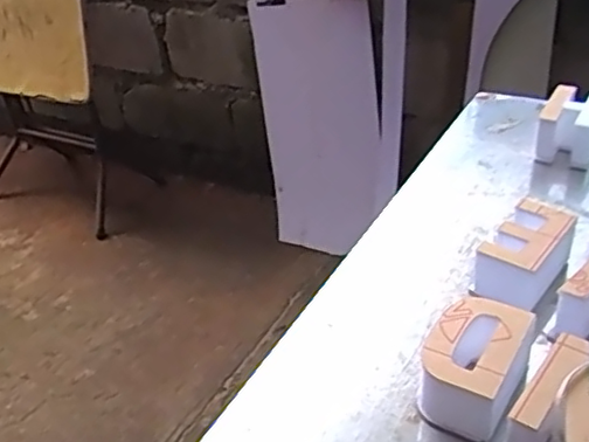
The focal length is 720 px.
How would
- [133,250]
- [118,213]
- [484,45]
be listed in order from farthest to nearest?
[118,213] → [133,250] → [484,45]

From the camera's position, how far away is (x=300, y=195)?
2.049 m

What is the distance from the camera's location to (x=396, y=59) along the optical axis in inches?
69.58

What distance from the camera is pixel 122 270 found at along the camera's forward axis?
205.3 centimetres

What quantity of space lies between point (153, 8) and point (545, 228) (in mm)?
1773

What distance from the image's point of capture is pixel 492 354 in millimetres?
460

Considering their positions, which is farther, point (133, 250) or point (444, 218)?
point (133, 250)

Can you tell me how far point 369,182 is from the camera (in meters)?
1.930

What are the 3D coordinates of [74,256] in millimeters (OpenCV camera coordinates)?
(-651, 105, 2124)

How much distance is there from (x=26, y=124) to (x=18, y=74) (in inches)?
14.54

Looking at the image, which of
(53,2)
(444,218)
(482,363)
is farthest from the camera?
(53,2)

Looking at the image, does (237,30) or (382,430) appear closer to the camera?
(382,430)

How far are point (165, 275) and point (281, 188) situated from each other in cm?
41.1

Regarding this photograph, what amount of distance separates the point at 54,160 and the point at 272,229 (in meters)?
1.074

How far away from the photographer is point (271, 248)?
81.21 inches

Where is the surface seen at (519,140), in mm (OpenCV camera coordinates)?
(243, -87, 771)

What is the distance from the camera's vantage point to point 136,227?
7.572ft

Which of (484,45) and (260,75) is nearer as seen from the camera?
(484,45)

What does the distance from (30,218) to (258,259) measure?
2.598 ft

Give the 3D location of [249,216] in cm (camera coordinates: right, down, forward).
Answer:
(-13.5, -1.2, 215.3)

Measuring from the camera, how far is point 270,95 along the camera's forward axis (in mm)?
2052

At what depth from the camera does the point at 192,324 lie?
5.877 feet

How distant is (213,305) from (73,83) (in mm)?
709
